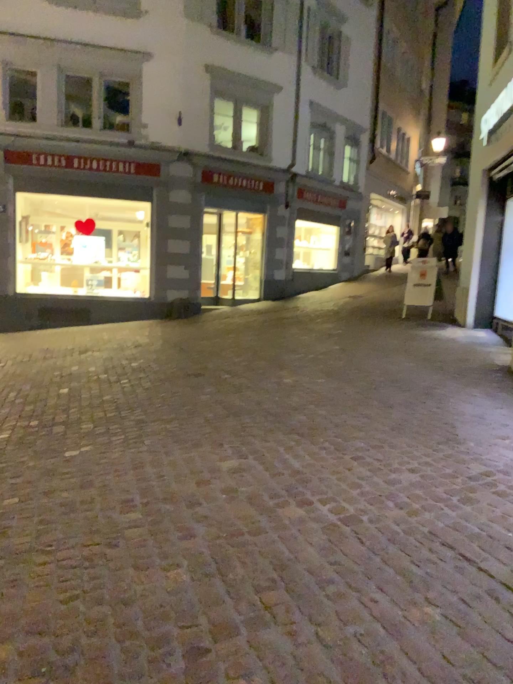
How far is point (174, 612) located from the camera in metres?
2.07

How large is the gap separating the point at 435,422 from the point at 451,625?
236cm

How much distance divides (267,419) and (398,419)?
0.99m

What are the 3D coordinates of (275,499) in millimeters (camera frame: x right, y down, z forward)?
(103, 863, 2959)

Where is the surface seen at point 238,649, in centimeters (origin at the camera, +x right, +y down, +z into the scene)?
(-6, 103, 185)

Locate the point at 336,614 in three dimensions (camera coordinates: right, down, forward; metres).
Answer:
(0.28, 0.98, 1.98)

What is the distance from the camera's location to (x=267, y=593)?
213 cm

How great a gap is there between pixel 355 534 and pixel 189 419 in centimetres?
220

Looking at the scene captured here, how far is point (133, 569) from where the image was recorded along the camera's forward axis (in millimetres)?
2389

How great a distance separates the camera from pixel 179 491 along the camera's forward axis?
124 inches

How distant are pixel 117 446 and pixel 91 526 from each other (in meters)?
1.20

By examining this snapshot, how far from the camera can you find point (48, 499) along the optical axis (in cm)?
318

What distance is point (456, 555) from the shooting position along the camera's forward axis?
7.58 ft

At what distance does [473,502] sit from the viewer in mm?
2787

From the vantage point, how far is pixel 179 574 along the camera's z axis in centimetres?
232

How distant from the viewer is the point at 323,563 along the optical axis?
7.59 ft

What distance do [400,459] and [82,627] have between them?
6.75ft
